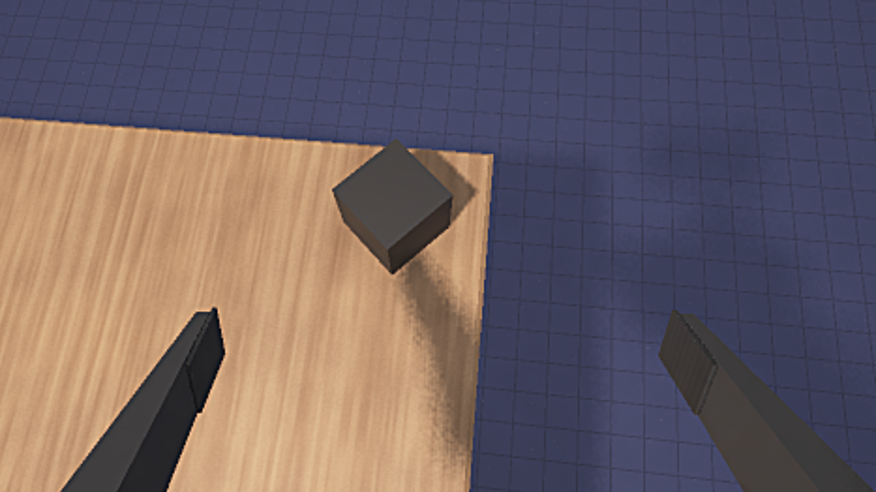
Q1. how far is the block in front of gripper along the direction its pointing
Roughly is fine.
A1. About 9 cm

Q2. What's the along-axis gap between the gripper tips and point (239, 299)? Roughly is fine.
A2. About 9 cm

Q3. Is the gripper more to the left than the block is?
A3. No

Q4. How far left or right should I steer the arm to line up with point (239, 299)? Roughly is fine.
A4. 7 cm left

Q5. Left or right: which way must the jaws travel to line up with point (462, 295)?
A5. Right

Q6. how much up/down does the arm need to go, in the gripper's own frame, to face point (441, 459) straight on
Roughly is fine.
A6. 9 cm down

